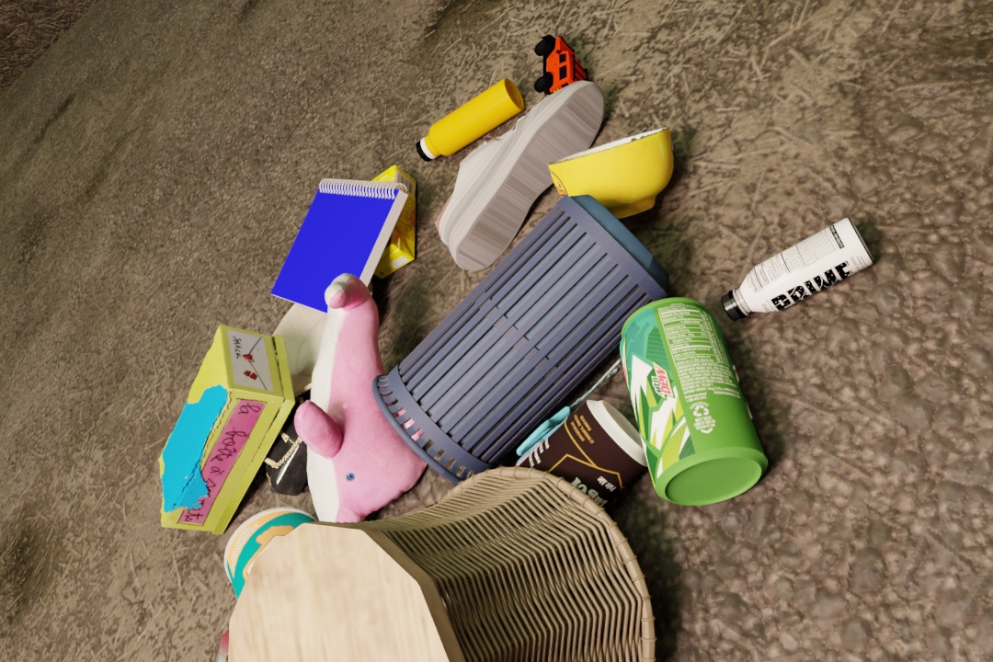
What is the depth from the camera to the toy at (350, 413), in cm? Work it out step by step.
Edges: (330, 283), (397, 498)
Physical span across the line of sight ≈ 22.5 cm
Span in pixels = √((397 − 330)² + (498 − 283)²) = 225 px
Focal length ≈ 840 px
Distance = focal length × physical span / span in pixels = 840 × 22.5 / 225 = 84.0 cm
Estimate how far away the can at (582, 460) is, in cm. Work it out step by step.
Edges: (538, 470), (610, 403)
Physical span across the line of sight ≈ 8.0 cm
Span in pixels = √((610 − 538)² + (470 − 403)²) = 98 px
Distance = focal length × physical span / span in pixels = 840 × 8.0 / 98 = 68.6 cm
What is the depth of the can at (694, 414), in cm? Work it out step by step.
Edges: (652, 301), (720, 501)
Physical span across the line of sight ≈ 16.1 cm
Span in pixels = √((720 − 652)² + (501 − 301)²) = 211 px
Distance = focal length × physical span / span in pixels = 840 × 16.1 / 211 = 64.1 cm
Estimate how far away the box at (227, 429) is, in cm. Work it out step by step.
Edges: (269, 335), (183, 529)
Physical span across the line of sight ≈ 24.4 cm
Span in pixels = √((269 − 183)² + (529 − 335)²) = 212 px
Distance = focal length × physical span / span in pixels = 840 × 24.4 / 212 = 96.7 cm
